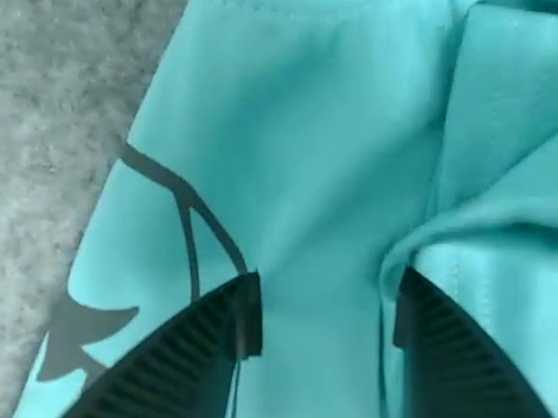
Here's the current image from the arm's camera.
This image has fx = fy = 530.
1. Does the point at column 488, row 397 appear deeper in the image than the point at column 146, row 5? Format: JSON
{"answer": false}
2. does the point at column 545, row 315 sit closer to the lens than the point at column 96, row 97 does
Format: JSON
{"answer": true}
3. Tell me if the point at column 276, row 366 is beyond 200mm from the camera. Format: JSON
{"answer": false}
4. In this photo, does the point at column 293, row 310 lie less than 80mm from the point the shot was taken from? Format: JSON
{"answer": false}
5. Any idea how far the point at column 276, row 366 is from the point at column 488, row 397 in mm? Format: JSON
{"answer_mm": 61}
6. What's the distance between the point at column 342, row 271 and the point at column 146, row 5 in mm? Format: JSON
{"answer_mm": 80}
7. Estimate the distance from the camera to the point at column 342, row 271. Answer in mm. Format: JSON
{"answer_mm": 128}
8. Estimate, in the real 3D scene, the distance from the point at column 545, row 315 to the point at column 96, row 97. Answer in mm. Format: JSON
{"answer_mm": 117}
